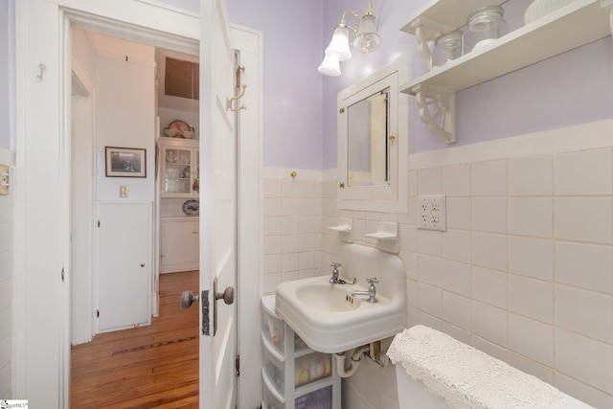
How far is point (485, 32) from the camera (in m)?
0.698
